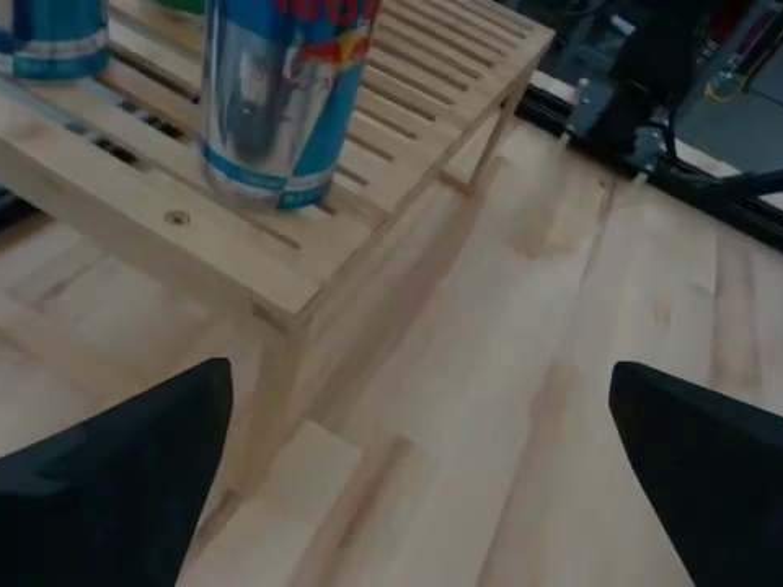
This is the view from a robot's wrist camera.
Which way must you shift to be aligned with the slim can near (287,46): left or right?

Left.

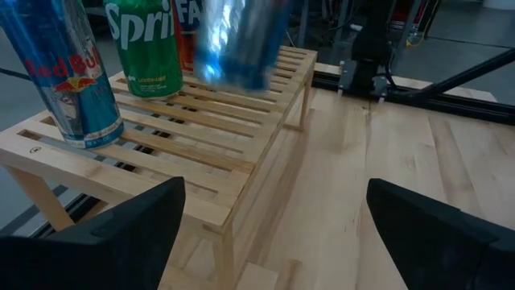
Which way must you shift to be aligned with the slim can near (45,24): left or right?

Left.

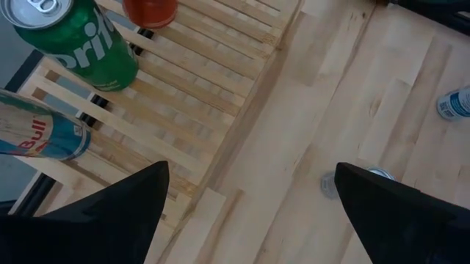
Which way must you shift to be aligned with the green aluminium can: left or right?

Left.

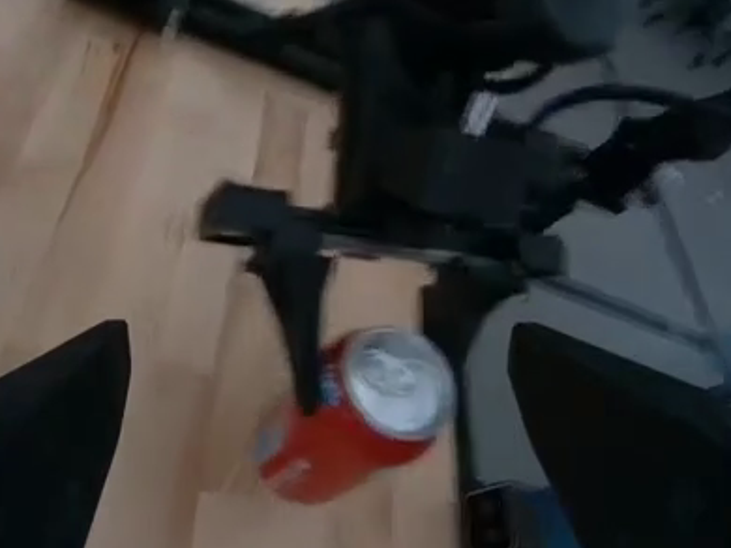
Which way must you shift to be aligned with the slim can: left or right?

Right.

